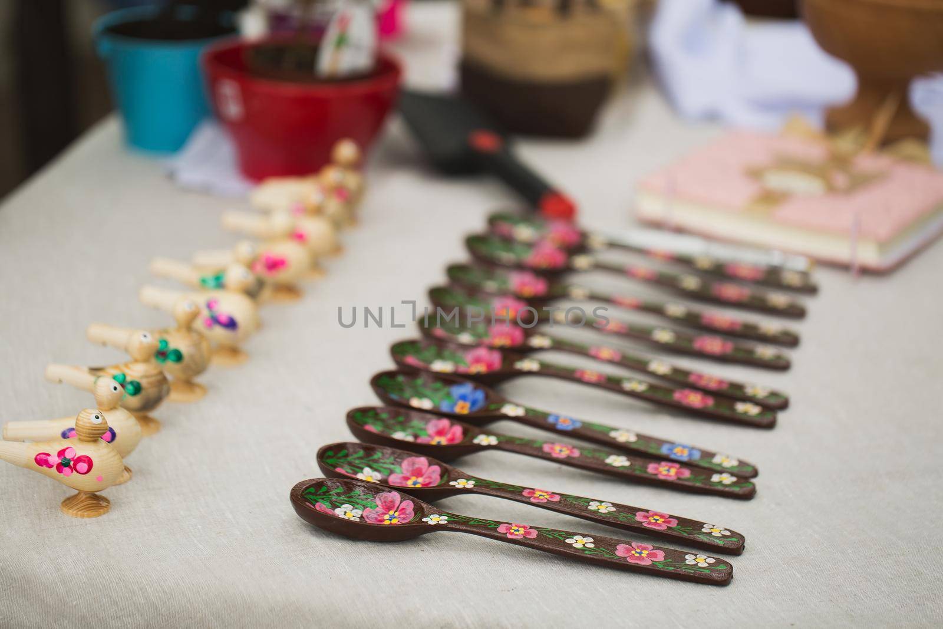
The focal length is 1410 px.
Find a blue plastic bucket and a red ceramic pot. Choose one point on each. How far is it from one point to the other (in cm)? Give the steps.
Blue plastic bucket: pixel (155, 80), depth ≈ 97.1 cm
Red ceramic pot: pixel (293, 111), depth ≈ 91.9 cm
Offset in the image plane ≈ 10.6 cm
Depth offset = 97.1 − 91.9 = 5.2 cm
Distance = √(offset in the image plane² + depth offset²) = √(10.6² + 5.2²) = 11.8 cm
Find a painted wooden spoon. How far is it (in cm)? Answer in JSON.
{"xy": [422, 520], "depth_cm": 64.0}
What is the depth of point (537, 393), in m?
0.753
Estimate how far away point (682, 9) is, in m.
1.171
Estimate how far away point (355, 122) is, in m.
0.941
